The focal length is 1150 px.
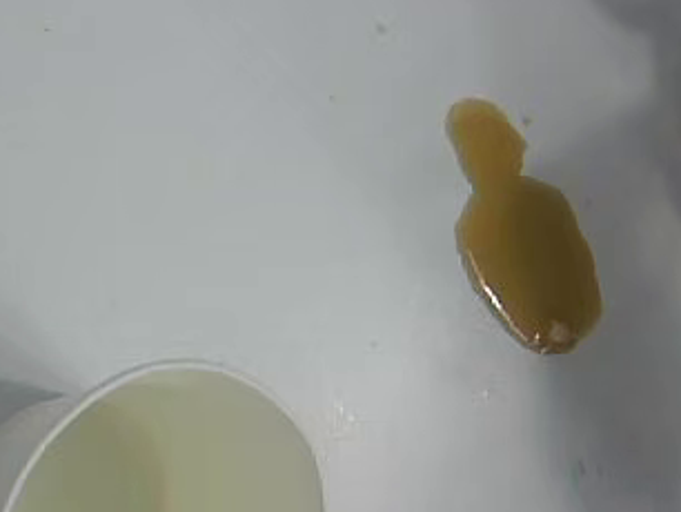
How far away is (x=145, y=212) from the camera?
12.32 inches

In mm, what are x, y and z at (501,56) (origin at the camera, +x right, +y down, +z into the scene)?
(53, -66, 377)

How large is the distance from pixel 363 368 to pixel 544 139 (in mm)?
103

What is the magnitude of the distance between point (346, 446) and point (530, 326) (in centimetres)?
7.6

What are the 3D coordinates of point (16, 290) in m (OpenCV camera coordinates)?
(-0.083, 0.009, 0.294)

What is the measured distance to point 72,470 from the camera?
0.979 feet

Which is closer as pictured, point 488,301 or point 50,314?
point 50,314

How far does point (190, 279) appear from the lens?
0.32 meters

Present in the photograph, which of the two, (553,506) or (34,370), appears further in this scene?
(553,506)

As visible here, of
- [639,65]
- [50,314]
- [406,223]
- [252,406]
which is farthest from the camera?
[639,65]

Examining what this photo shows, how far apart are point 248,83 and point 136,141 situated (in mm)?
39

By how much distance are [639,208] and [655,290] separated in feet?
0.10

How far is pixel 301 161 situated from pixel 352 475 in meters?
0.09

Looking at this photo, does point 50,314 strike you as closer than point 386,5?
Yes

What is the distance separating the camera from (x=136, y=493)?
0.31 m

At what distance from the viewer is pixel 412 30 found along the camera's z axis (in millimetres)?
360

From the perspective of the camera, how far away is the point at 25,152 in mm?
298

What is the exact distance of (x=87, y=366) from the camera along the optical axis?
0.30 m

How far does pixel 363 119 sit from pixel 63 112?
93mm

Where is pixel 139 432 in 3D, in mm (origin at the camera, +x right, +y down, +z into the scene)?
(-54, 47, 308)

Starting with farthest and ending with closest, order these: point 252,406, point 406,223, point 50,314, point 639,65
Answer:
point 639,65 → point 406,223 → point 50,314 → point 252,406

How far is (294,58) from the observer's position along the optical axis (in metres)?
0.34

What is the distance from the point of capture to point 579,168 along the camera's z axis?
389 mm
